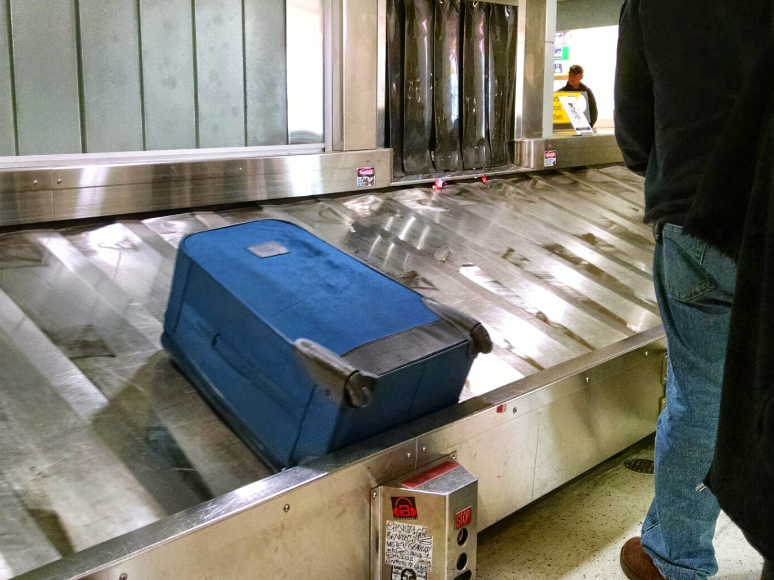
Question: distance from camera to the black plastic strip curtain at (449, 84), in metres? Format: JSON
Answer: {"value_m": 4.126}

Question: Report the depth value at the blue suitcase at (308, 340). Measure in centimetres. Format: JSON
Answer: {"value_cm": 184.4}

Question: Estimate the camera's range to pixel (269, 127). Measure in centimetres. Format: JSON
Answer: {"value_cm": 368.9}

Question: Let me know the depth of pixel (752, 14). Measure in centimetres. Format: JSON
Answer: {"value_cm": 159.4}

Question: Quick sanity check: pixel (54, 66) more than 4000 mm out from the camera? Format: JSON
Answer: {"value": false}

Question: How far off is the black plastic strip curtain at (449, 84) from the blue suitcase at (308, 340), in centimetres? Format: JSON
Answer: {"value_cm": 258.3}

